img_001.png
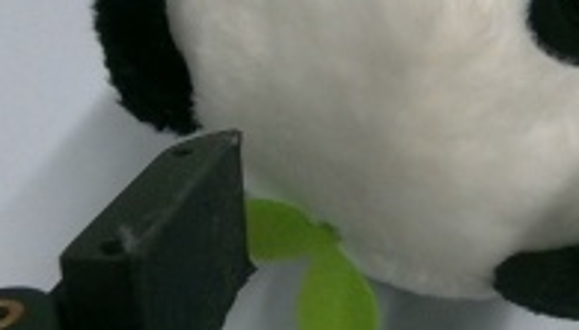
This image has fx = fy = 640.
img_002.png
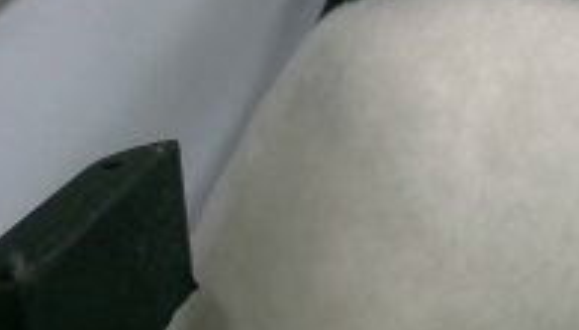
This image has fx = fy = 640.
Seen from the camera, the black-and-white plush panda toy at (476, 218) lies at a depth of 10.9 cm.
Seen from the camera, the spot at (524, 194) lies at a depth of 10.8 cm.
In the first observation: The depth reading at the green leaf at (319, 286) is 13.1 cm.
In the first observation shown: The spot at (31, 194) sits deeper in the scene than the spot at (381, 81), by 8.0 cm.
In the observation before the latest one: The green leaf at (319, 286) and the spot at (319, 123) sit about 3.3 cm from each other.
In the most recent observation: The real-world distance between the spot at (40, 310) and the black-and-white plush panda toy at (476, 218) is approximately 7.0 cm.
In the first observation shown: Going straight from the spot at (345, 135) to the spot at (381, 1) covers 2.7 cm.
